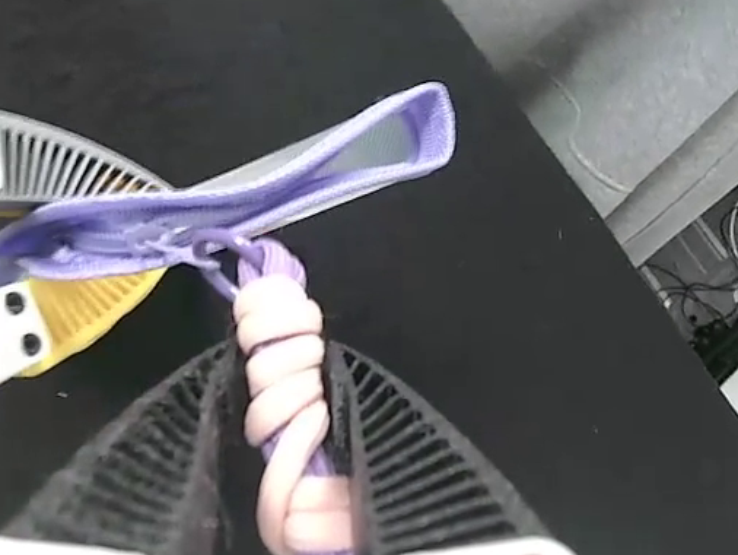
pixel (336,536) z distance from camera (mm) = 107
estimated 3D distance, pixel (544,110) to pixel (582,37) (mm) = 73
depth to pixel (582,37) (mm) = 575
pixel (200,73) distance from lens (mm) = 346
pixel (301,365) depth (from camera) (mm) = 126
